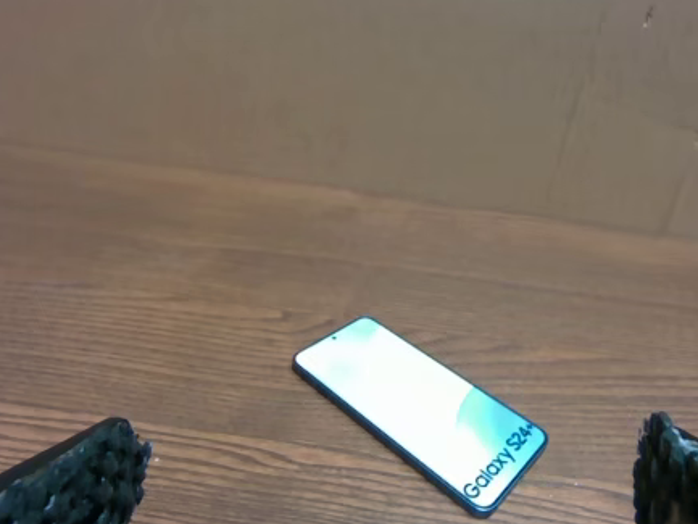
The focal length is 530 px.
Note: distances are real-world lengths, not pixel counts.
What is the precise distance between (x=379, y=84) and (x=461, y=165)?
0.424 feet

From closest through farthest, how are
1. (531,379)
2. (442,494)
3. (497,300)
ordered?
(442,494) < (531,379) < (497,300)

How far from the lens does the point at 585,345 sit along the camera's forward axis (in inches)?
15.65

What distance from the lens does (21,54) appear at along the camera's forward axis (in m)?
0.61

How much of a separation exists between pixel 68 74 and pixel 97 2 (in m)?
0.09

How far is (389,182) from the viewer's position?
61.9 cm

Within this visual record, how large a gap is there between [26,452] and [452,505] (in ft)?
0.74

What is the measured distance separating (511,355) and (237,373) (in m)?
0.20

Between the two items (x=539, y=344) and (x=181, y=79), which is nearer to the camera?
(x=539, y=344)

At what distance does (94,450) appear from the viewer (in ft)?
0.28

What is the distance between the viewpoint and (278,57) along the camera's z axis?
0.57 m

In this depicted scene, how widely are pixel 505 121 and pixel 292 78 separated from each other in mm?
237

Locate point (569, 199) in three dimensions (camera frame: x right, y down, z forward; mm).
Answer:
(261, -74, 596)

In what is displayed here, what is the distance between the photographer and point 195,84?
0.60m

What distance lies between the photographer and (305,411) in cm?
32.3

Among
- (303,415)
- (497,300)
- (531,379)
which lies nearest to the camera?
(303,415)

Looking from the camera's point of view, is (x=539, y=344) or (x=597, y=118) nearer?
(x=539, y=344)

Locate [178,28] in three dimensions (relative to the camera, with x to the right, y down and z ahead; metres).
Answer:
(-0.179, -0.247, 0.569)

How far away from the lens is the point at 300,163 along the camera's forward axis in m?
0.62

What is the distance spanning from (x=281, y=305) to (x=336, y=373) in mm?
94

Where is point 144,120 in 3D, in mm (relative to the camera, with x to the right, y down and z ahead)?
(-235, -164, 626)

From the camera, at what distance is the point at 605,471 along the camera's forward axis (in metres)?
0.29

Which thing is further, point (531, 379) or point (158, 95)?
point (158, 95)
